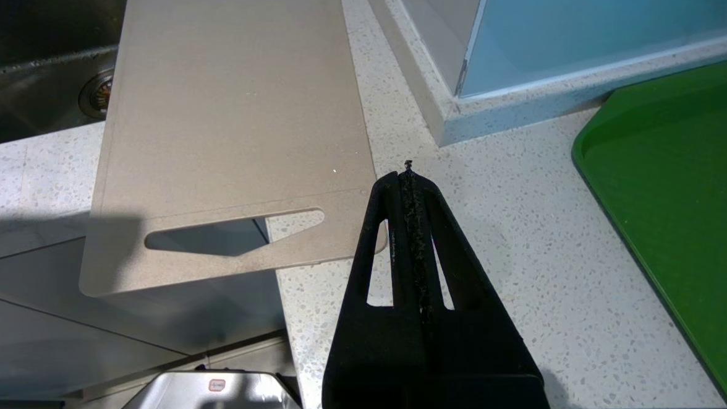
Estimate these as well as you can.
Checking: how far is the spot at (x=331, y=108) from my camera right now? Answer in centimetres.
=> 38.0 cm
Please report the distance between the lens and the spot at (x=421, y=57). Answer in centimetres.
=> 34.3 cm
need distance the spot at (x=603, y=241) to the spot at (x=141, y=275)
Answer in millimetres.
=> 371 mm
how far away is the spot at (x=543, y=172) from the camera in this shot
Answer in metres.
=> 0.348 m
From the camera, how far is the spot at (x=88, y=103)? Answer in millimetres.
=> 683 mm
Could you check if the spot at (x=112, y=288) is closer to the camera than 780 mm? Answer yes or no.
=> yes
